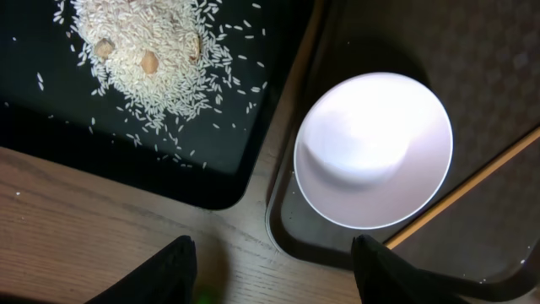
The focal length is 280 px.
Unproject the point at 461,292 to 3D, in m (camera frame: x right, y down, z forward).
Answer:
(0.203, 0.149, 0.289)

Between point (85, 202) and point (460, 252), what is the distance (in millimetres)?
377

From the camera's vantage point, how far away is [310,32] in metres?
0.221

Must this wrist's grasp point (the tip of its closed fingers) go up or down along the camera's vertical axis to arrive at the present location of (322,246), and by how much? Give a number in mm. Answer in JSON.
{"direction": "down", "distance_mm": 60}

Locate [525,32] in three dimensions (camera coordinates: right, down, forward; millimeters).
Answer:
(213, -101, 229)

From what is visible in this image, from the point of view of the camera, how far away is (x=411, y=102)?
0.690 feet

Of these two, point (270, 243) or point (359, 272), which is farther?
point (270, 243)

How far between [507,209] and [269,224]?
240 mm

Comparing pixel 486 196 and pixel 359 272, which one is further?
pixel 486 196

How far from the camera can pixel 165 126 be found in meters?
0.235

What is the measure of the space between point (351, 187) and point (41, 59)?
279 millimetres

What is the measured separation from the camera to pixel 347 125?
23.5 centimetres

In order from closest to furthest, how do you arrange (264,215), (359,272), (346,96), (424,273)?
(359,272)
(346,96)
(264,215)
(424,273)

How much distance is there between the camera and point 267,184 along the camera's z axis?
0.257m

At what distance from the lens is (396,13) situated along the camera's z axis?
221mm

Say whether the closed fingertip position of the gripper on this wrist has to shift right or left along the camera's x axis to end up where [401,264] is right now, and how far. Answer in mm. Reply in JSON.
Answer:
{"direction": "right", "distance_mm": 34}

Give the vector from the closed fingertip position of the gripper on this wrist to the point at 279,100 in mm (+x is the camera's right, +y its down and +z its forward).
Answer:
(7, -77, 134)

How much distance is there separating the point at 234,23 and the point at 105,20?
9.9 cm

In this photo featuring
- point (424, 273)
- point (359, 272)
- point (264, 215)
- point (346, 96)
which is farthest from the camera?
point (424, 273)

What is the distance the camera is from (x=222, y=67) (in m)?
0.225

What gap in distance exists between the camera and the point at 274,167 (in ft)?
0.828

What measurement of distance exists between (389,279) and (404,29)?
0.220 metres

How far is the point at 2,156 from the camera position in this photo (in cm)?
23.8

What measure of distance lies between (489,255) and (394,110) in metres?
0.203

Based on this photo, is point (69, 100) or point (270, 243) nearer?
point (69, 100)

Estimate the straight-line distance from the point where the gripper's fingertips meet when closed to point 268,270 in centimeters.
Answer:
20.8

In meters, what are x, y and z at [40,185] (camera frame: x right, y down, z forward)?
(-0.210, 0.030, 0.246)
